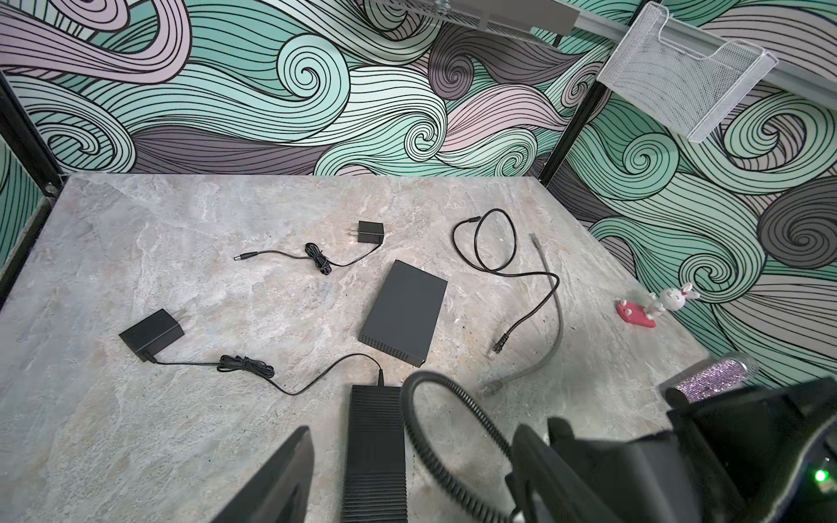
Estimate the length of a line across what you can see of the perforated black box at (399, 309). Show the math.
Physical size ≈ 10.0 cm
Edges: (376, 299), (435, 325)
Size in the image = √((435 - 376)² + (325 - 299)²) = 64 px
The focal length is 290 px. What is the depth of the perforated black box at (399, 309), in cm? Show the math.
Depth = focal length × physical size / size in the image = 290 × 10.0 / 64 = 45.3 cm
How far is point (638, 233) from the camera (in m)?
0.779
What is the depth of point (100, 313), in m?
0.379
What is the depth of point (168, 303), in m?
0.407
